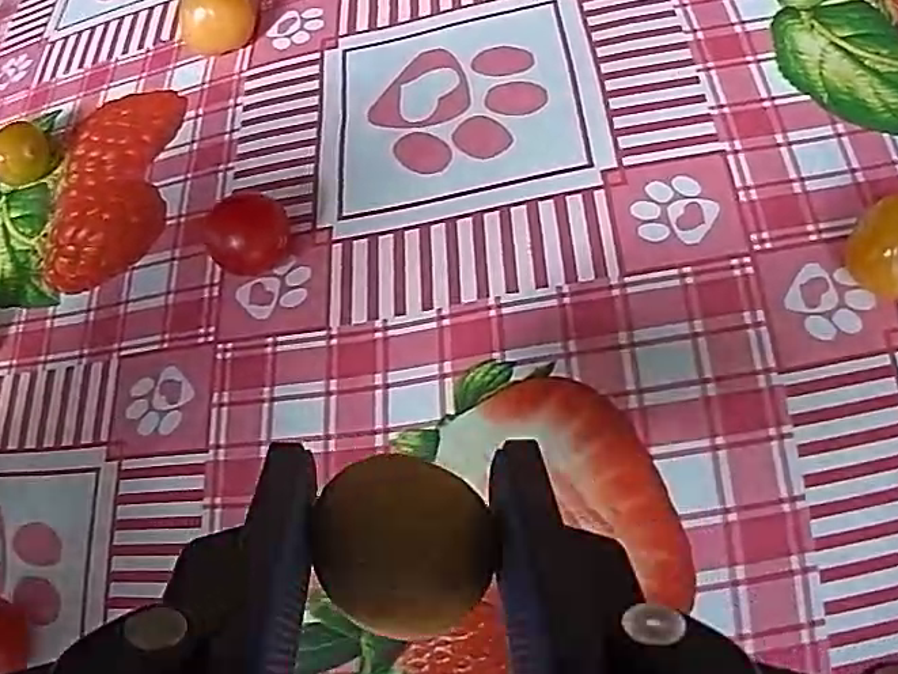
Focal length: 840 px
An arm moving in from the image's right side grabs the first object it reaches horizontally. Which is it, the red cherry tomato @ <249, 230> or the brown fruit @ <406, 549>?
the brown fruit
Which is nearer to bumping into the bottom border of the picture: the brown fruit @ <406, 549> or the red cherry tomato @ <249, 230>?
the brown fruit
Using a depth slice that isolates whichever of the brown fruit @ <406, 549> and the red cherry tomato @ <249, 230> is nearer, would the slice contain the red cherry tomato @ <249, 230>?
no
